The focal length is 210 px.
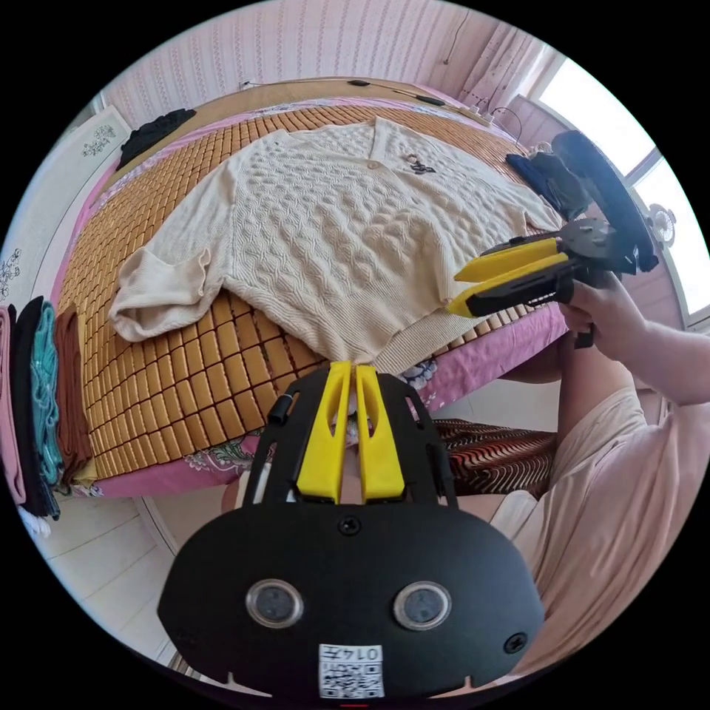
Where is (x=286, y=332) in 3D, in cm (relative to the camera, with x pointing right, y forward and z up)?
(-7.6, 21.1, 3.1)

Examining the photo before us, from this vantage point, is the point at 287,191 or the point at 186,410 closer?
the point at 186,410

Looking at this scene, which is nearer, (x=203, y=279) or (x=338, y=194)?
(x=203, y=279)

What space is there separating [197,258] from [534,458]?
571 millimetres

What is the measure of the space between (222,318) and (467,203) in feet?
1.399

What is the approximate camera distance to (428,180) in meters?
0.271

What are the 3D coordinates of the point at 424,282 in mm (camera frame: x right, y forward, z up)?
(78, 229, 94)

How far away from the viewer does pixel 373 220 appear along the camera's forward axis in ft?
0.771

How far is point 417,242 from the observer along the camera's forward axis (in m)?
0.232

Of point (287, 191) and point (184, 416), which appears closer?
point (184, 416)

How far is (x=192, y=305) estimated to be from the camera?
0.192 m

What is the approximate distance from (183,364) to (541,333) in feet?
1.735

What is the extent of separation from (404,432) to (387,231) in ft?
0.811

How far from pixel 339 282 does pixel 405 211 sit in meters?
0.153

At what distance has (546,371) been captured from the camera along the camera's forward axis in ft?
1.549

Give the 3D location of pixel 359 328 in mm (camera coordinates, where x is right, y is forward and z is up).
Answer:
(1, 214, 35)

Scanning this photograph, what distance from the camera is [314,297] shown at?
213mm

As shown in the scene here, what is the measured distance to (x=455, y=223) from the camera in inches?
10.15

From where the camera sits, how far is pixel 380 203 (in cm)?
24.4

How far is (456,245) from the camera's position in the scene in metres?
0.247

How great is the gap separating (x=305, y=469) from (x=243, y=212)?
319mm
